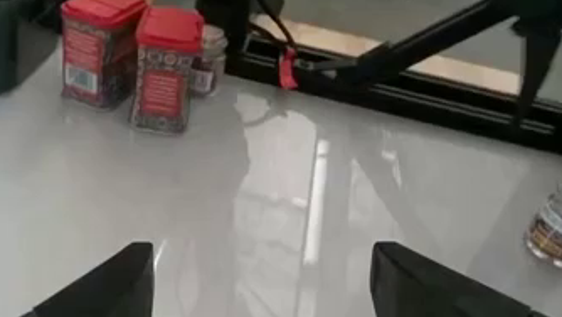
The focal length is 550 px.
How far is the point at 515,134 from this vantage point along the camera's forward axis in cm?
54.6

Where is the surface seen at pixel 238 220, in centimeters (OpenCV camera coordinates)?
(-3.0, 4.2, 37.1)

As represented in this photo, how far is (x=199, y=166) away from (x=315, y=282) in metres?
0.13

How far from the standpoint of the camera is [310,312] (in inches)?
12.71

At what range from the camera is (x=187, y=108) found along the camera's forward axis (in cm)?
43.5

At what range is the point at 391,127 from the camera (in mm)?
525

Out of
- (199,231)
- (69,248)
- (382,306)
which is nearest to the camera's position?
(382,306)

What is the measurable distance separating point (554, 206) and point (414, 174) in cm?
10.6

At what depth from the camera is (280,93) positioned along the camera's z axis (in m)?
0.53

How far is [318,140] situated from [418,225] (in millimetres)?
113

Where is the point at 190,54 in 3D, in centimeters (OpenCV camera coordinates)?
(-6.7, -7.6, 39.5)

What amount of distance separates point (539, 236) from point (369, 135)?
15.8 cm

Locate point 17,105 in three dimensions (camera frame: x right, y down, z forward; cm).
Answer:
(-21.2, -4.3, 41.7)

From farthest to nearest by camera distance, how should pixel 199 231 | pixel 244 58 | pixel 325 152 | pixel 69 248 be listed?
pixel 244 58 > pixel 325 152 > pixel 199 231 > pixel 69 248

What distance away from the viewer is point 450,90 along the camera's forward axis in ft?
1.88

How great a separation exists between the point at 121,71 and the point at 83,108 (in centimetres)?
4.4

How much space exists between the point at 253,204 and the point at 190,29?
0.464 ft

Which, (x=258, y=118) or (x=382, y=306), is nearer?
(x=382, y=306)

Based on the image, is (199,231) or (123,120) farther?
(123,120)

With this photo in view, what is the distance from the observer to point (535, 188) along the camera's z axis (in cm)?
49.7

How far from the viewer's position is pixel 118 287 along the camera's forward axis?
0.265 ft

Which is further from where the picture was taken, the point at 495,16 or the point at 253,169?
the point at 495,16

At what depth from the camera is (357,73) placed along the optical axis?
1.733ft
